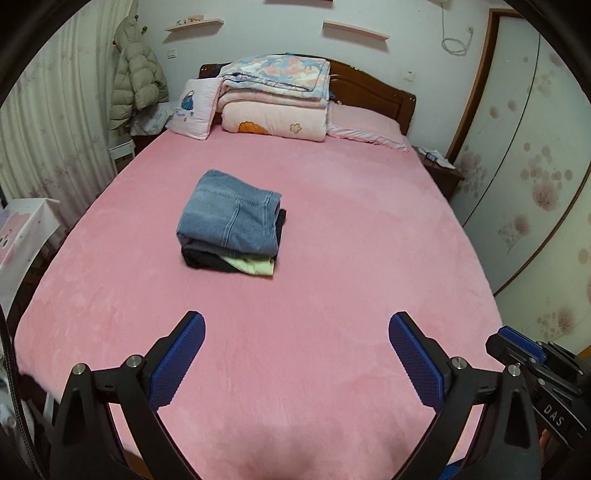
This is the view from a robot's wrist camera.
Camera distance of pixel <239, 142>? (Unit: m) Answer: Approx. 1.136 m
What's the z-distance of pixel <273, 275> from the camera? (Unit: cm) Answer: Approx. 60.5 cm
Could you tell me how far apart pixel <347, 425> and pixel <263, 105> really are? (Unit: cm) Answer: Approx. 142.8 cm
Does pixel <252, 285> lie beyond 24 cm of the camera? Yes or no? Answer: Yes
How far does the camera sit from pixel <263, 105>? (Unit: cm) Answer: Approx. 110.5 cm
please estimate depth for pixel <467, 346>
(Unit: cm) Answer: Approx. 50.0 cm
